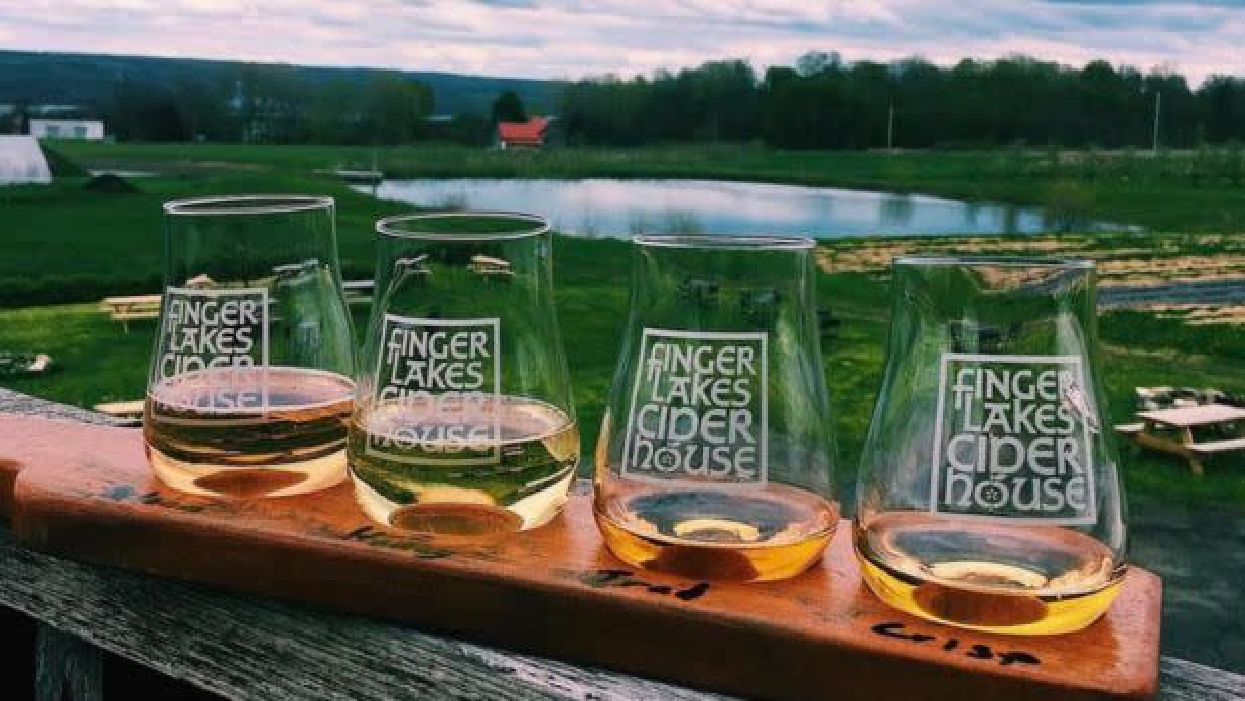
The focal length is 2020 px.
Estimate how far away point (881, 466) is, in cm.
54.9
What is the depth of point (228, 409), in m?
0.64
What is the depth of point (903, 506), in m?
0.54
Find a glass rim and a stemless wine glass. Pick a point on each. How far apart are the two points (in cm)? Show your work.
Glass rim: at (994, 262), depth: about 53.7 cm
Stemless wine glass: at (992, 452), depth: about 53.6 cm
Gap across the image: about 5.0 cm
Depth gap = 53.7 - 53.6 = 0.1 cm
Distance = sqrt(gap across the image^2 + depth gap^2) = sqrt(5.0^2 + 0.1^2) = 5.0 cm
